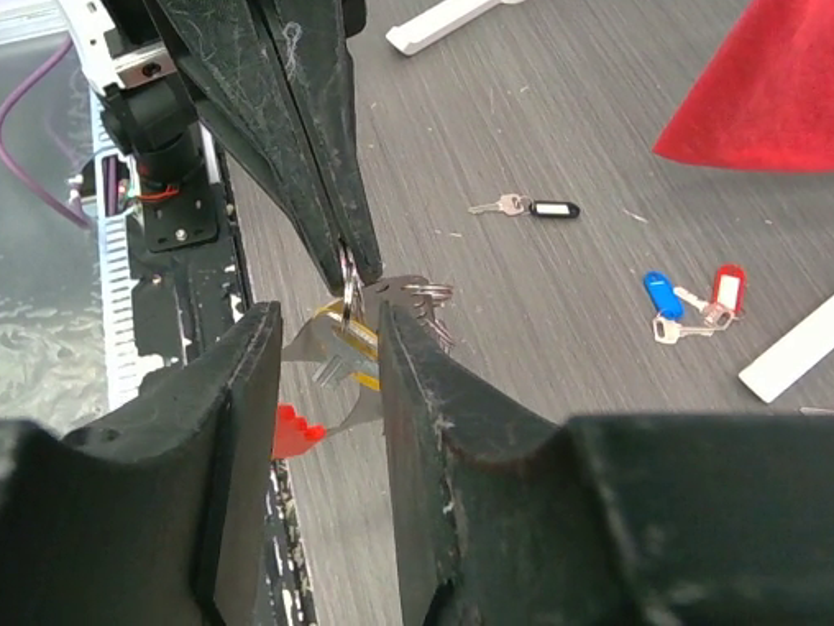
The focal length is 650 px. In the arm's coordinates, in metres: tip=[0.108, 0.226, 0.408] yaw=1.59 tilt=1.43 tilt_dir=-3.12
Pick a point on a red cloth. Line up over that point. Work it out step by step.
Red cloth: at (779, 101)
Where the gripper would land: (356, 541)
Error right in the image ≈ 0.293 m
Error up in the image ≈ 0.242 m
Image right, in the arm's axes = (cos(yaw), sin(yaw)) = (cos(1.59), sin(1.59)) = (-0.019, 1.000)
Image up, in the arm's axes = (-sin(yaw), cos(yaw)) = (-1.000, -0.019)
Move = error right * image right + error up * image up = 0.293 * (-0.019, 1.000) + 0.242 * (-1.000, -0.019) = (-0.248, 0.288) m
New position = tip + move = (0.108, 0.226) + (-0.248, 0.288) = (-0.140, 0.514) m
Length of the move = sqrt((-0.248)^2 + 0.288^2) = 0.380 m
Lined up already (within 0.02 m)? 0.380 >= 0.02, so no
